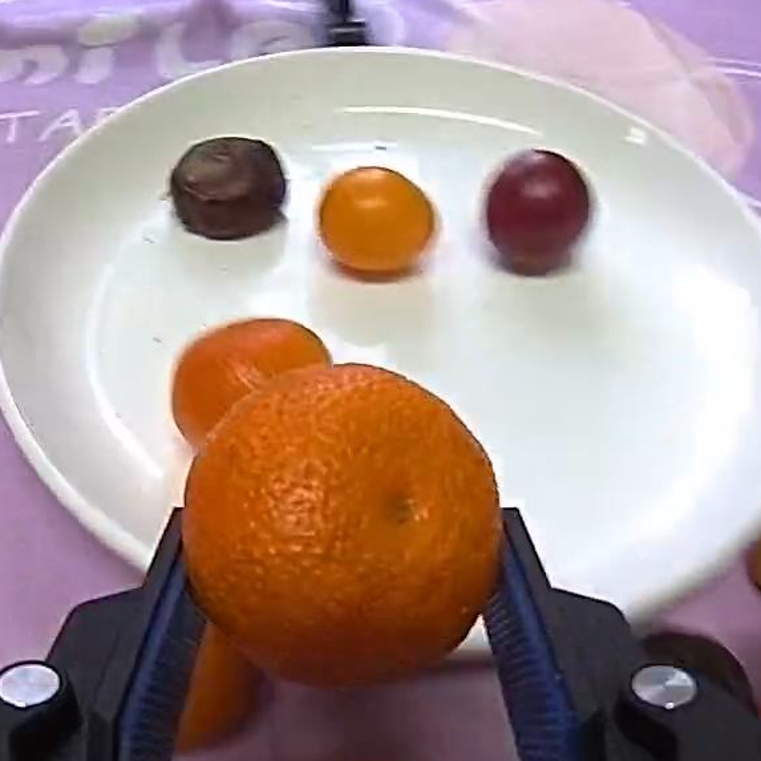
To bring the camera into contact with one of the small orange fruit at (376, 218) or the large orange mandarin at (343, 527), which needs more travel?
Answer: The small orange fruit
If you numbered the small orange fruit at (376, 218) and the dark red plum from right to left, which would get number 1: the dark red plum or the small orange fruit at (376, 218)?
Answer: The dark red plum
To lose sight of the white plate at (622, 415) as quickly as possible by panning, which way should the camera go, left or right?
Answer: Left
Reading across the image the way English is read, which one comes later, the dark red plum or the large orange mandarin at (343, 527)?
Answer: The dark red plum
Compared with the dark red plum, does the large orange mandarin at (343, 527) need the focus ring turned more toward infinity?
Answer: No
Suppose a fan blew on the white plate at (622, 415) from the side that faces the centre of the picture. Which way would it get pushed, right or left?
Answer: Right
